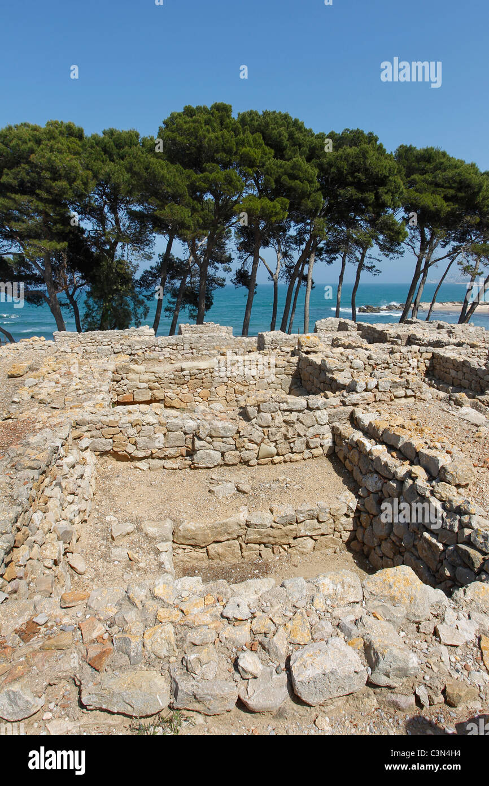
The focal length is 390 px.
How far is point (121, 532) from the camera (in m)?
4.879
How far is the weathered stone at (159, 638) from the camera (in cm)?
282.8
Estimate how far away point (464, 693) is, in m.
2.600
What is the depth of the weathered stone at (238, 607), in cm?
314.6
